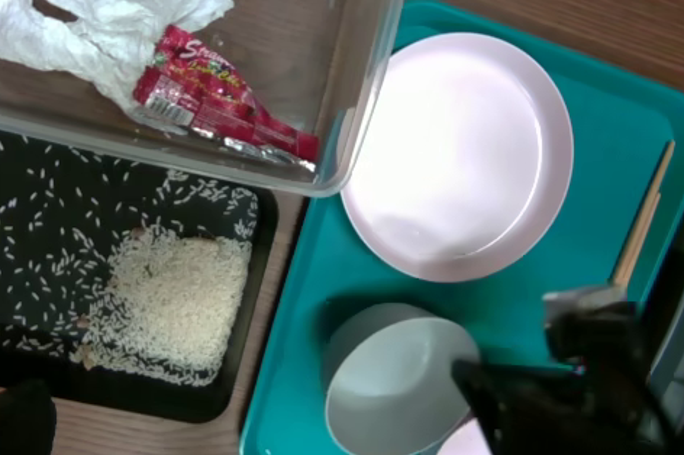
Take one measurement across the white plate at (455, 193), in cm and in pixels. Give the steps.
Physical span ≈ 18.6 cm
Opposite edges: (423, 278), (508, 43)
Apparent span = √((508 - 423)² + (278 - 43)²) = 250 px
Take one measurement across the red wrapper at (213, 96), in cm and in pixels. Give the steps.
Physical span ≈ 12.4 cm
Opposite edges: (153, 65), (316, 150)
Apparent span = √((316 - 153)² + (150 - 65)²) = 184 px
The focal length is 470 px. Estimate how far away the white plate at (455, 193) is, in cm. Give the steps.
Distance = focal length × physical span / apparent span = 470 × 18.6 / 250 = 35.0 cm
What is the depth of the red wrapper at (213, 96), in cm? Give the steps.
Distance = focal length × physical span / apparent span = 470 × 12.4 / 184 = 31.7 cm
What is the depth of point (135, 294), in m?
0.364
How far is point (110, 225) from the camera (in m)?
0.354
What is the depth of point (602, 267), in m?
0.405
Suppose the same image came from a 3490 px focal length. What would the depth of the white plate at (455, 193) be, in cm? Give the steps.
Distance = focal length × physical span / apparent span = 3490 × 18.6 / 250 = 259.7 cm
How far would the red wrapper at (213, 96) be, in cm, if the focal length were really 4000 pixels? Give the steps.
Distance = focal length × physical span / apparent span = 4000 × 12.4 / 184 = 269.6 cm
